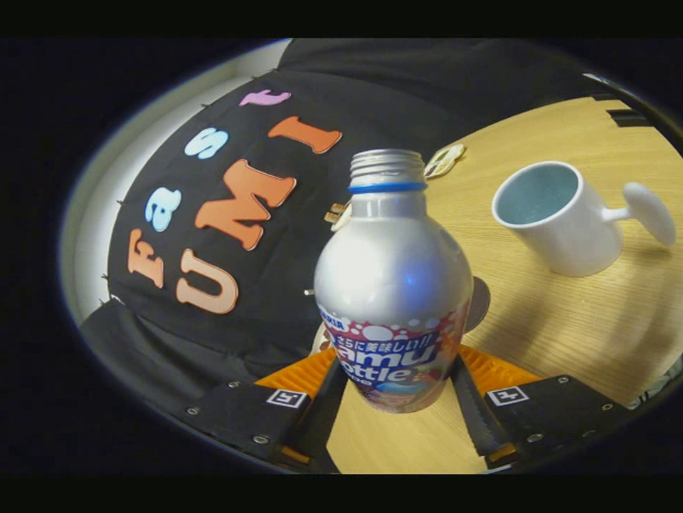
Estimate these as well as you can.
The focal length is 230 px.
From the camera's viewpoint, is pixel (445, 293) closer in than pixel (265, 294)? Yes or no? yes
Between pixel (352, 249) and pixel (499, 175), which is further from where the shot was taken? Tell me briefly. Pixel (499, 175) is deeper.
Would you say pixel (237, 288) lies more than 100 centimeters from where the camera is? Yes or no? no
